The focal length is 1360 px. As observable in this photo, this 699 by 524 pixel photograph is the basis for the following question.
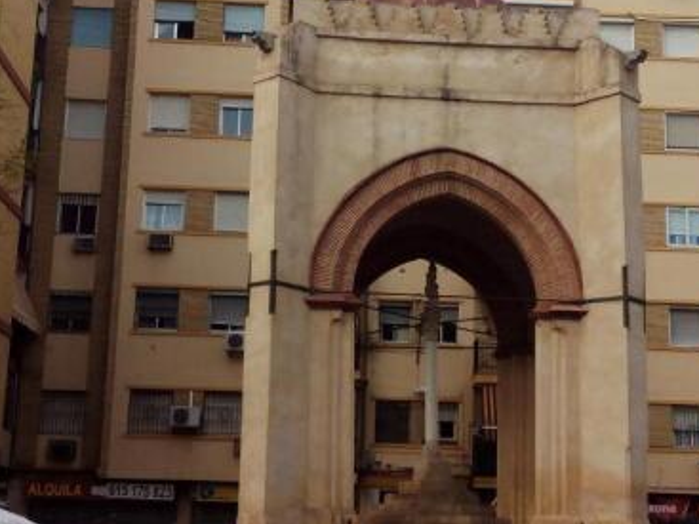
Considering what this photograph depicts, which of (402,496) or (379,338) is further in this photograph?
(379,338)

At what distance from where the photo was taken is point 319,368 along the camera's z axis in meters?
20.6

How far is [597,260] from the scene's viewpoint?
21170 mm

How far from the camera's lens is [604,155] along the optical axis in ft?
70.2

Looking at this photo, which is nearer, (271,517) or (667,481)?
(271,517)

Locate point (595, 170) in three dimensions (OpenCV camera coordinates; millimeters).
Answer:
(3898, -1452, 21471)

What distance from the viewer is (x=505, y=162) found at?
21.7 meters

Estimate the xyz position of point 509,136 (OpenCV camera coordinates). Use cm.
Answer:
(257, -202, 2178)

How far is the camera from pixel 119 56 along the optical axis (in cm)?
3929

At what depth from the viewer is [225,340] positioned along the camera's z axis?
121ft

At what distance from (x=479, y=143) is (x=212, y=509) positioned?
60.1 feet

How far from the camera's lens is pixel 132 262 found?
3736 cm

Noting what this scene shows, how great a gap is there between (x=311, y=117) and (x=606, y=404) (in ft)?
20.9

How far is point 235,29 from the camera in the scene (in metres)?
39.3

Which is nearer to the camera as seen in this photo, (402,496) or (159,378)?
(402,496)

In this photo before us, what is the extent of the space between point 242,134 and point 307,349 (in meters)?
18.4

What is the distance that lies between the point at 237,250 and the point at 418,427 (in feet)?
23.1

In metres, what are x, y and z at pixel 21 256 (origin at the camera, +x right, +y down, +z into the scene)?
(-8.70, -0.15, 36.76)

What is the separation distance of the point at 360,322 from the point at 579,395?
1736 cm

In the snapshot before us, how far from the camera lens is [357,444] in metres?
36.9

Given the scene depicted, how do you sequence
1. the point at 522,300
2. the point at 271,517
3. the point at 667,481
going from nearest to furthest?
the point at 271,517 < the point at 522,300 < the point at 667,481

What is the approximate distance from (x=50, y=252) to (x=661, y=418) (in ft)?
56.4

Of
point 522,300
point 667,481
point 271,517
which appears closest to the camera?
point 271,517
